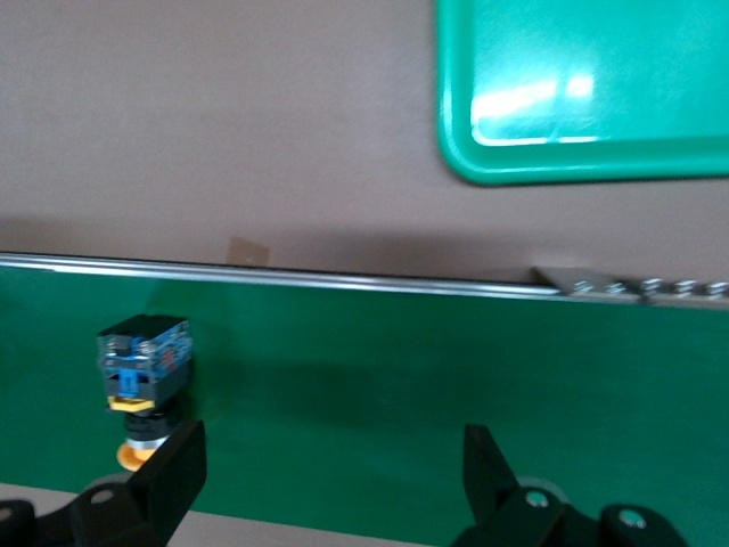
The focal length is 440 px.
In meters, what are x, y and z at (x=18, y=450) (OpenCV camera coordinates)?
(-0.223, 0.112, 0.280)

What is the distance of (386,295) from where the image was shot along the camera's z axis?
0.22 m

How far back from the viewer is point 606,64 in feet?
0.80

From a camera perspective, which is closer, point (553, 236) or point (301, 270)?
point (553, 236)

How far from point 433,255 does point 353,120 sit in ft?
0.33

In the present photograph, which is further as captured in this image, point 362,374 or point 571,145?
point 571,145

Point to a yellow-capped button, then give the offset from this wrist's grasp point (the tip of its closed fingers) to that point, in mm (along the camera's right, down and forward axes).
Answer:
(142,372), offset (-98, -13, 48)

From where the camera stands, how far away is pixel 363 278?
23.3cm

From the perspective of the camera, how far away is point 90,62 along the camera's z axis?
0.964 feet

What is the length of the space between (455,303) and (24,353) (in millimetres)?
256

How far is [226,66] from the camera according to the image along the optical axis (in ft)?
0.92

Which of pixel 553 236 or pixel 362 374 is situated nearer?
pixel 362 374

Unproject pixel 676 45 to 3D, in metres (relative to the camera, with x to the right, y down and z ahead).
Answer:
(0.168, -0.125, 0.238)

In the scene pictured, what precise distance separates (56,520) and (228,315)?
0.14m

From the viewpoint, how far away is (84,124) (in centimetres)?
30.4

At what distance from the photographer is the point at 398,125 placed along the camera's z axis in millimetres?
271

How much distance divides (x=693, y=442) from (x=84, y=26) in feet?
1.42

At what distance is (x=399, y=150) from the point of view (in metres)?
0.27
